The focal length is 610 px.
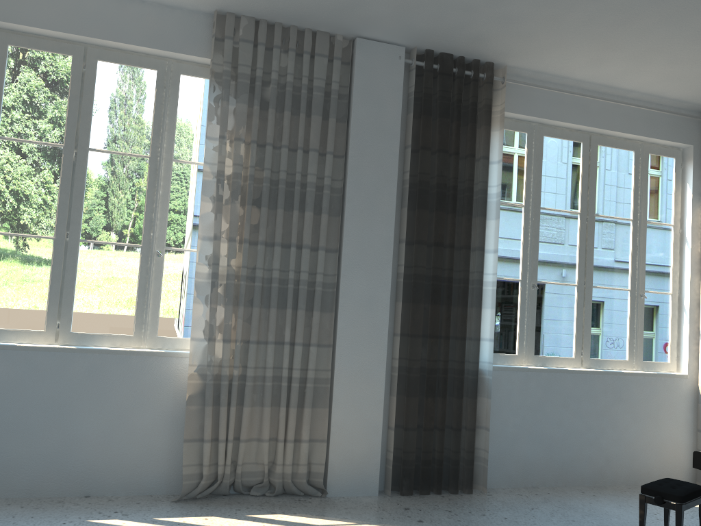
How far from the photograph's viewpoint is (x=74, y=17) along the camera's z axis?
3918 mm

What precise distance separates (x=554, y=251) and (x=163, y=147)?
314 centimetres

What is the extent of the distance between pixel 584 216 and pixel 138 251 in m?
3.54

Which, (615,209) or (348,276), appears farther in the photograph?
(615,209)

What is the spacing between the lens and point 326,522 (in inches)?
142

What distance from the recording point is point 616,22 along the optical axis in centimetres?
393

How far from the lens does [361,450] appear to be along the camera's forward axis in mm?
4199

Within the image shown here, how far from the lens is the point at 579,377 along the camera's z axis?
16.0 feet

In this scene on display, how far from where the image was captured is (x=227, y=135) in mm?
4133

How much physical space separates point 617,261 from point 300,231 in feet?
9.14

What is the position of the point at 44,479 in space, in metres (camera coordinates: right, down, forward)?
(-1.88, 1.28, 3.73)

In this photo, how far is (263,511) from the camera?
12.3ft

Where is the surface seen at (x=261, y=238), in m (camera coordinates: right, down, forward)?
(-0.60, -0.22, 4.10)

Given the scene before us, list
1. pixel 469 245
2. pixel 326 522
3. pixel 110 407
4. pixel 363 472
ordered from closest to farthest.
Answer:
1. pixel 326 522
2. pixel 110 407
3. pixel 363 472
4. pixel 469 245

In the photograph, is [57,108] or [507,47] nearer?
[57,108]

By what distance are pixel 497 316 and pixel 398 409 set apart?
3.67 ft

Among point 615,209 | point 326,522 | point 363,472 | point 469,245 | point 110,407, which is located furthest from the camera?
point 615,209

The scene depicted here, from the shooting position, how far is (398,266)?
173 inches

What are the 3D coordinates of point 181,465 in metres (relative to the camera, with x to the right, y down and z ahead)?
(-1.11, 1.27, 3.97)

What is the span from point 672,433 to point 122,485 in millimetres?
4346

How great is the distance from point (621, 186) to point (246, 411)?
12.0ft

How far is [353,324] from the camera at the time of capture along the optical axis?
4.23 meters
